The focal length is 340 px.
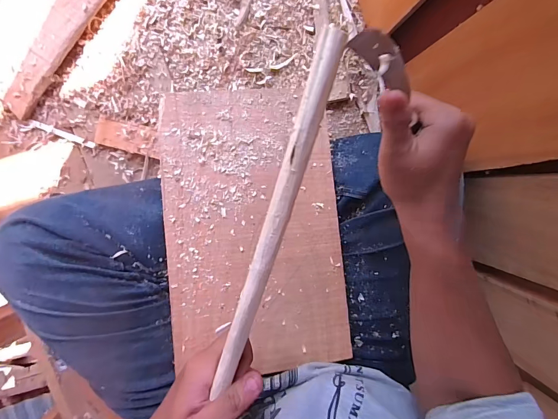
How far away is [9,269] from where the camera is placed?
0.332 meters

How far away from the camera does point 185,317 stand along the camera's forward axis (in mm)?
371

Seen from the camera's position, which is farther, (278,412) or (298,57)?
(298,57)

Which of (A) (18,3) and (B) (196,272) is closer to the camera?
(B) (196,272)

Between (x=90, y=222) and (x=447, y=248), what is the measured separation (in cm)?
35.0

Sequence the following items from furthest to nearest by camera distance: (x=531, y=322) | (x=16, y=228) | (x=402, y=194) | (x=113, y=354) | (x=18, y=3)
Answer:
1. (x=18, y=3)
2. (x=531, y=322)
3. (x=113, y=354)
4. (x=16, y=228)
5. (x=402, y=194)

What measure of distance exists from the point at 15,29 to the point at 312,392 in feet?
2.096

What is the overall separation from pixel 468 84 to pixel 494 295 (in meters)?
0.289

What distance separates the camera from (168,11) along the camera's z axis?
0.544 m

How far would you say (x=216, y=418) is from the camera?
0.786ft

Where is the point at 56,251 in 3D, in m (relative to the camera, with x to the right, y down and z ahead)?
(-0.219, 0.041, 0.334)

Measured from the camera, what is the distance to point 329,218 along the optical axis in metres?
0.411

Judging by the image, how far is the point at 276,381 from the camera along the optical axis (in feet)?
1.180

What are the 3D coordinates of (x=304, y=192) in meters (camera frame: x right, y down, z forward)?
(0.031, -0.020, 0.406)

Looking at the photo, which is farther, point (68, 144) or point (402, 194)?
point (68, 144)

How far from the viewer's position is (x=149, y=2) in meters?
0.540

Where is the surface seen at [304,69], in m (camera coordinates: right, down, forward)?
(0.042, -0.231, 0.561)

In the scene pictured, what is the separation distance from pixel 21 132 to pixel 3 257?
0.994 ft

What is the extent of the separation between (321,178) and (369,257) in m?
0.112

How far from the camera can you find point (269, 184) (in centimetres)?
39.6

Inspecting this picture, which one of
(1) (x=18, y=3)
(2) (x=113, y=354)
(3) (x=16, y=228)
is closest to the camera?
(3) (x=16, y=228)

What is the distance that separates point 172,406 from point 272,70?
494 millimetres

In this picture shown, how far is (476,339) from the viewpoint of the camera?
0.298m
